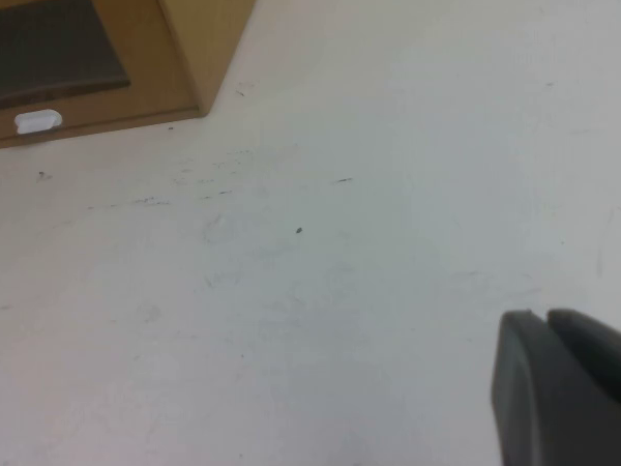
1. The spot at <612, 175> and the spot at <218, 149>: which of them is farther from the lens?
The spot at <218, 149>.
2. From the camera's point of view, is the spot at <300, 113> or the spot at <486, 416> farther away?
The spot at <300, 113>.
3. Need depth of the spot at <381, 86> from the camera. No need to be exact. Don't use digits.
Forty-six centimetres.
